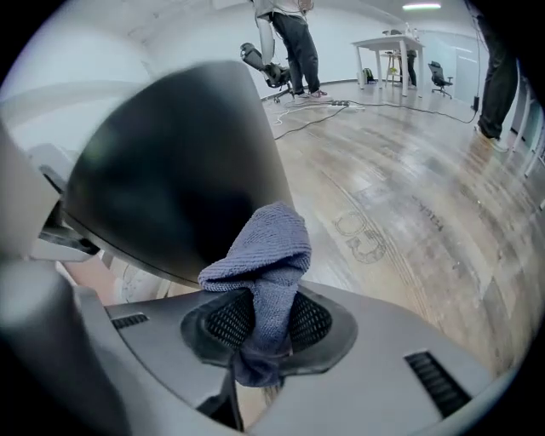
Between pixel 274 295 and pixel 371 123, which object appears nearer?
pixel 274 295

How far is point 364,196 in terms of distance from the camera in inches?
9.91

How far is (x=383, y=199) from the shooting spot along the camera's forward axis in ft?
0.749

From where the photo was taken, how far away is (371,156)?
1.037 ft

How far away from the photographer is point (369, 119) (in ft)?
1.559

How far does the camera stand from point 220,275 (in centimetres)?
7.7

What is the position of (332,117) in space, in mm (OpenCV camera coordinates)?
(353, -561, 587)

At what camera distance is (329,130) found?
1.620 ft

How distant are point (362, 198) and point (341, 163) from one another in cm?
15.0

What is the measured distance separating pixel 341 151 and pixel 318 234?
322 millimetres

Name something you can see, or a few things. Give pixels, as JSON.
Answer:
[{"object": "cloth", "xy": [271, 255]}]

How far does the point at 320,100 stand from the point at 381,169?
1.322 meters

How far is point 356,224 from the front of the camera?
0.733ft

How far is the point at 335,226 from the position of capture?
237 mm

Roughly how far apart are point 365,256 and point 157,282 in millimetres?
481

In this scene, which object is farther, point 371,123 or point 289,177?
point 371,123

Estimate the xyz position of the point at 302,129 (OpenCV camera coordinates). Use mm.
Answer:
(165, -445, 580)

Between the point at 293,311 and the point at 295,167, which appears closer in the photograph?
the point at 293,311
